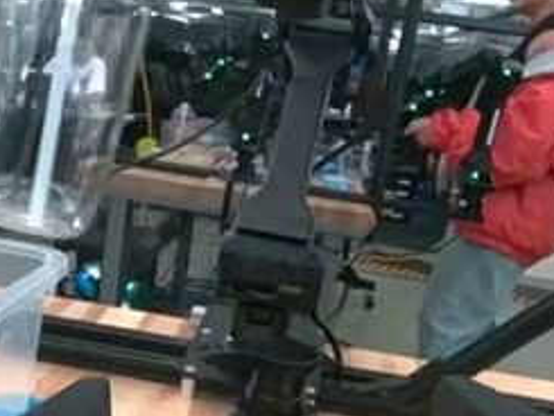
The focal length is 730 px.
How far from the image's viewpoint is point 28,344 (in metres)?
0.42

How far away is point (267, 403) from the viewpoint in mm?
227

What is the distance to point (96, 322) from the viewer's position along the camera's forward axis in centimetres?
74.6

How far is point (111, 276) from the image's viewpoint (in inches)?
76.42

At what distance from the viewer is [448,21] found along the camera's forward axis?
14.442 feet

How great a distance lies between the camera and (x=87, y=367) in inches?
25.21

